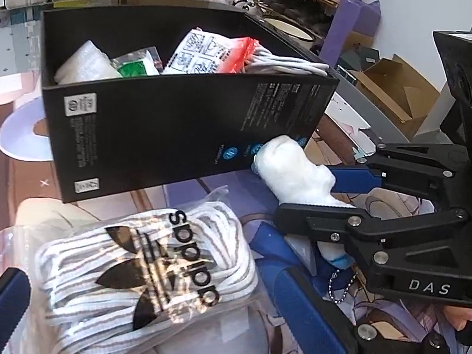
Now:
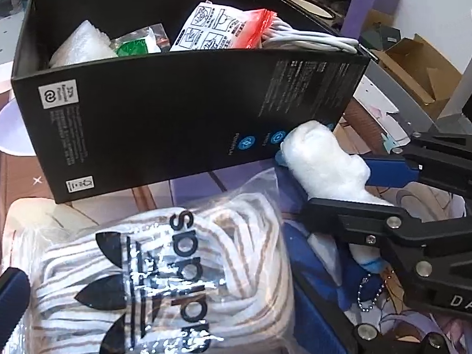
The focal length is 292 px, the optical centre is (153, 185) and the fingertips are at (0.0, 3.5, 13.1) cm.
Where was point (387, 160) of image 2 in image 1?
[352, 169]
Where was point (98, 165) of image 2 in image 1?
[105, 169]
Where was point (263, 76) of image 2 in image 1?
[246, 96]
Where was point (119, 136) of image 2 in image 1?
[124, 143]
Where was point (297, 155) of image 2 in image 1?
[268, 166]
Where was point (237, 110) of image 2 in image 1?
[222, 125]
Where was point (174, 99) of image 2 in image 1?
[170, 114]
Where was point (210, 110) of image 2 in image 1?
[200, 124]
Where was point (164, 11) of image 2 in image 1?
[158, 36]
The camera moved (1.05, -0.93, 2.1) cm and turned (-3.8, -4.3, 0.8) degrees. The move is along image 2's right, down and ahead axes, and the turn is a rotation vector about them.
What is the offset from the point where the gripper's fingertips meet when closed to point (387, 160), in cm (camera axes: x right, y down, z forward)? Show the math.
Same point in image 1: (352, 169)
Lens distortion: too large to triangulate
Depth ≈ 12.3 cm
Right of the camera ≈ 13.0 cm
Down from the camera ≈ -1.4 cm
From the fingertips = (right, down, depth) - fingertips = (13.0, -1.4, 12.3) - (0.0, 3.5, 13.1) = (13.0, -4.9, -0.8) cm
Would the fingertips close on that exact spot? no
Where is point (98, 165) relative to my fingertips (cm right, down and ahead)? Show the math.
Same point in image 1: (105, 169)
Lens distortion: small
Without the rotation = (105, 169) rotated by (3.8, 4.3, -0.8) degrees = (127, 150)
Parallax in x = 127 - 98 = 29 px
Pixels from centre = 127 - 153 = -26 px
Depth = (focal length * move right - pixels from centre * move ahead) / parallax = (292 * 1.05 - (-26) * 2.1) / 29 = (306.6 - (-54.6)) / 29 = 361.2 / 29 = 12.5 cm
Right of the camera = (x - centre x) * depth / focal length = (98 - 153) * 12.5 / 292 = -2.4 cm
Down from the camera = (y - centre y) * depth / focal length = (165 - 185) * 12.5 / 292 = -0.9 cm
From the fingertips = (right, down, depth) - fingertips = (-2.4, -0.9, 12.5) - (0.0, 3.5, 13.1) = (-2.4, -4.4, -0.6) cm
Would the fingertips close on that exact spot? no
